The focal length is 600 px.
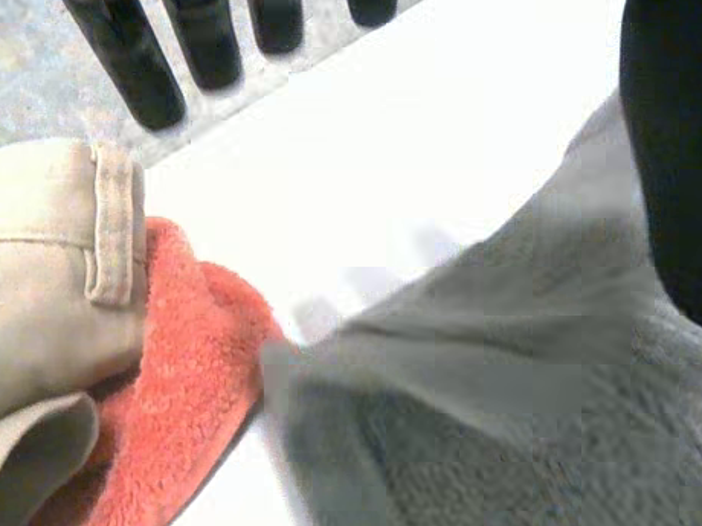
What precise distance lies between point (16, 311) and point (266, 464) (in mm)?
84

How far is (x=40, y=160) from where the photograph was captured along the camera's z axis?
0.641 feet

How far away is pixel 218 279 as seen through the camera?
22.3 cm

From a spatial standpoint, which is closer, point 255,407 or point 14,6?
point 255,407

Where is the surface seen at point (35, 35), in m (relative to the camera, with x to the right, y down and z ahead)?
(-0.269, -0.195, 0.520)

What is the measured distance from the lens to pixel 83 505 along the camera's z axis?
0.578ft

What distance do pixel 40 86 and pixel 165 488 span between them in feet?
1.574

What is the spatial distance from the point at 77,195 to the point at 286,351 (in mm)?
83

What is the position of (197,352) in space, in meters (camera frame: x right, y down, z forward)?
(-0.046, 0.027, 0.185)

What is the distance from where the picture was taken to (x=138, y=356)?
19.8 centimetres

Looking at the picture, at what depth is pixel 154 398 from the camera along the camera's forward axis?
17.7 centimetres

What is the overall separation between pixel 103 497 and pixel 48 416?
28 mm

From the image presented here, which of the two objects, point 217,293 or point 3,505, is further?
point 217,293

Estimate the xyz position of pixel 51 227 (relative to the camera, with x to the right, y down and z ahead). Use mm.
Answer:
(-91, -11, 188)

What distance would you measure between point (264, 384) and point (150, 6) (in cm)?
45.8

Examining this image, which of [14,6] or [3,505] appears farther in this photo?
[14,6]

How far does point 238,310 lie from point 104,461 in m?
0.061

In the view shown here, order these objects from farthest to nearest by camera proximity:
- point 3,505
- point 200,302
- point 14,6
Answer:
1. point 14,6
2. point 200,302
3. point 3,505

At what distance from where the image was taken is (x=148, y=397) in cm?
17.8

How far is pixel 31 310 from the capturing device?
178 mm

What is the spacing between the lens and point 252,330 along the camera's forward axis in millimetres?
203

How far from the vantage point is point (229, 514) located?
0.561 ft

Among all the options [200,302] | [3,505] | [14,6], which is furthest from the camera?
[14,6]
